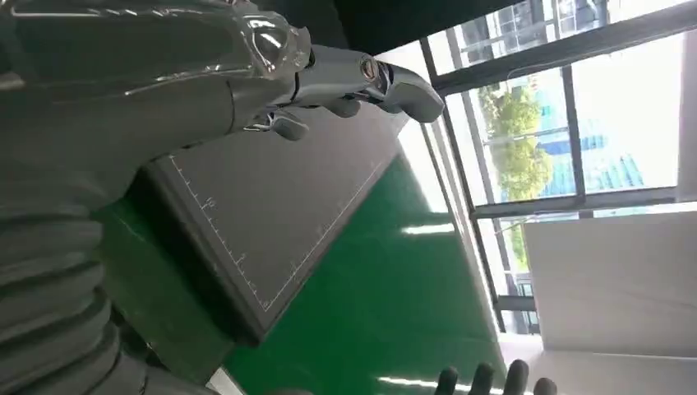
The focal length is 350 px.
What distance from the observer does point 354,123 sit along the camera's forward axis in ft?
1.46
